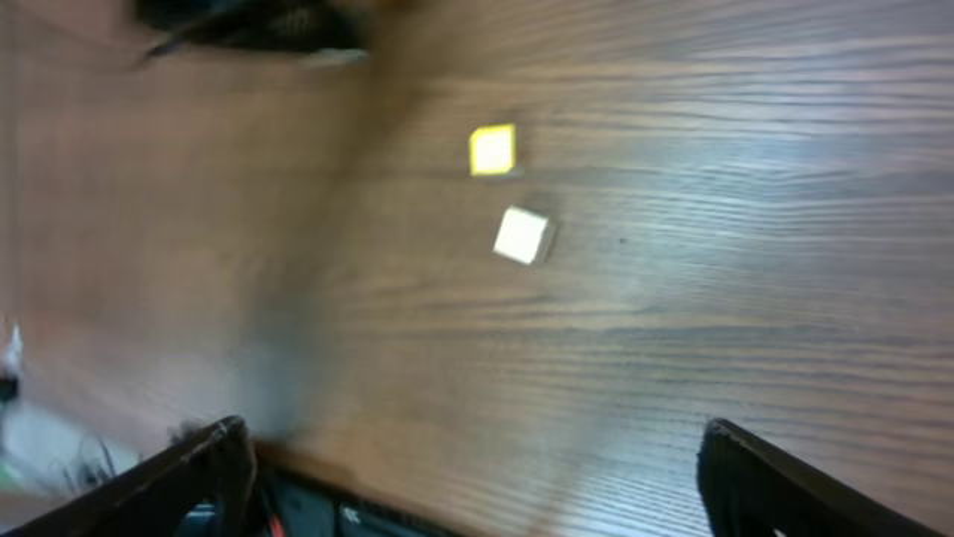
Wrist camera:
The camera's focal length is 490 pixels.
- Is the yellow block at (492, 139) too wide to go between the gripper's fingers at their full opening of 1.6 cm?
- Yes
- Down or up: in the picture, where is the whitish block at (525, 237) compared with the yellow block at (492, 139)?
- Down
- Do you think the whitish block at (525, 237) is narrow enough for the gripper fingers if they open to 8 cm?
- Yes
